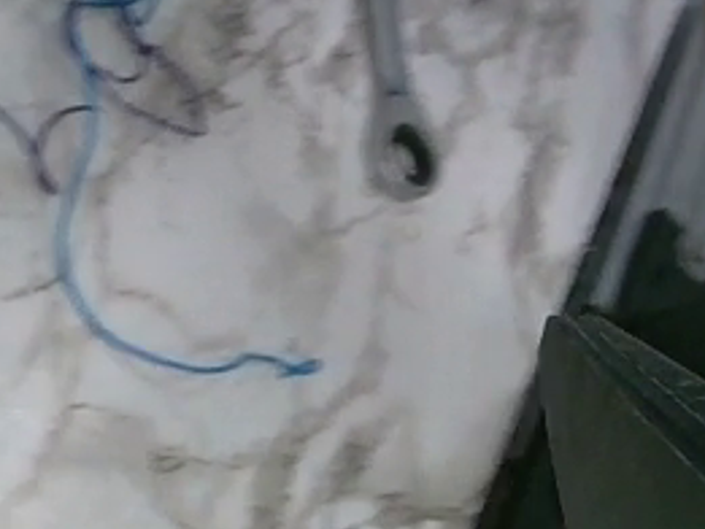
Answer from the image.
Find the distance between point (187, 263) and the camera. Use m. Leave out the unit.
0.367

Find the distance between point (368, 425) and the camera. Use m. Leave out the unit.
0.404

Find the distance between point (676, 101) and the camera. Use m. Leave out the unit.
0.642

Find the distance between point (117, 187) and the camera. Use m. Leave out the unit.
0.356

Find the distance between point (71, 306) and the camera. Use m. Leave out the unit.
0.333

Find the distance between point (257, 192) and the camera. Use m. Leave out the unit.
0.398

